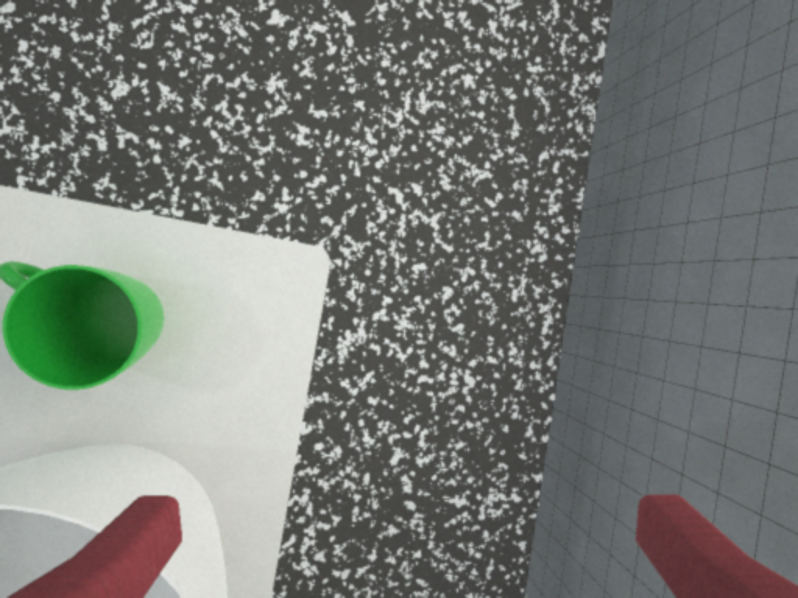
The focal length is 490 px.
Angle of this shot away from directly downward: 11°
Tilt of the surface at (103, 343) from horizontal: 0°
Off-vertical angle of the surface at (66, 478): 6°
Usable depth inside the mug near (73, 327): 77 mm
